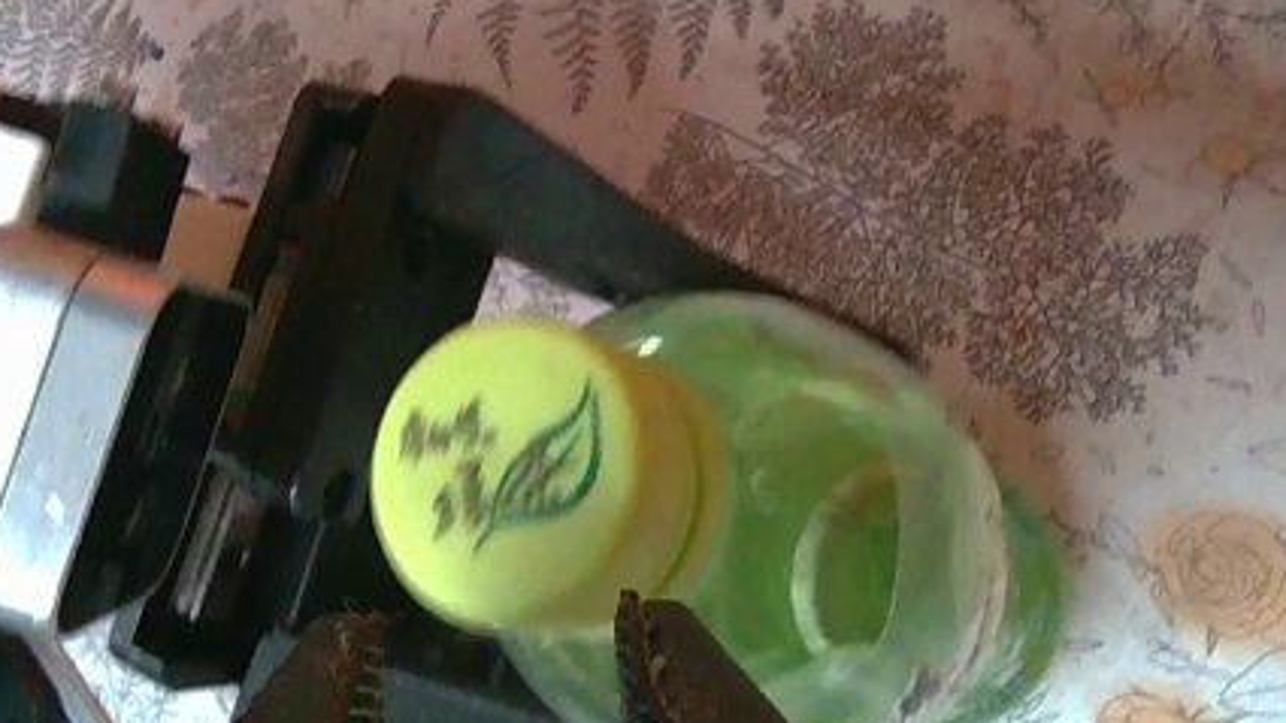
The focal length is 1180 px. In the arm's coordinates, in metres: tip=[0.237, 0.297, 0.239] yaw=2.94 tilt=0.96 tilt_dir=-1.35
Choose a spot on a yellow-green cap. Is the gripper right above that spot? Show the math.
Yellow-green cap: pixel (521, 473)
Spot straight below the gripper: (546, 666)
Gap right in the picture ≈ 0.000 m
Gap up in the picture ≈ 0.016 m
Picture right, in the arm's axes = (cos(yaw), sin(yaw)) = (cos(2.94), sin(2.94)) = (-0.980, 0.200)
Picture up, in the arm's axes = (-sin(yaw), cos(yaw)) = (-0.200, -0.980)
Move = gap right · picture right + gap up · picture up = 0.000 · (-0.980, 0.200) + 0.016 · (-0.200, -0.980) = (-0.003, -0.016) m
New position = tip + move = (0.237, 0.297) + (-0.003, -0.016) = (0.234, 0.281) m
Distance to move = √((-0.003)² + (-0.016)²) = 0.016 m
Lined up (within 0.02 m)? 0.016 < 0.02, so yes
